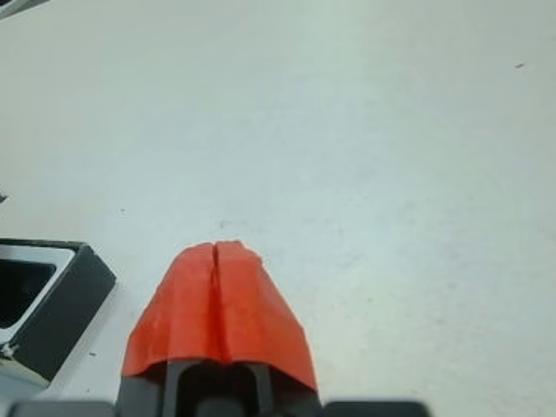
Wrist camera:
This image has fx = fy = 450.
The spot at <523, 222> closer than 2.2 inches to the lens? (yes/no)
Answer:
No.
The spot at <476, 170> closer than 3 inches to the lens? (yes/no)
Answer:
No.
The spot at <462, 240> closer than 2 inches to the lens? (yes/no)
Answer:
No.
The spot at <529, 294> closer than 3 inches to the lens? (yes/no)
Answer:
No.
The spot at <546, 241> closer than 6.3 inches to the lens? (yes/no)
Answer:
Yes.
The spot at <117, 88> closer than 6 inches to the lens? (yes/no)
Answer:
No.
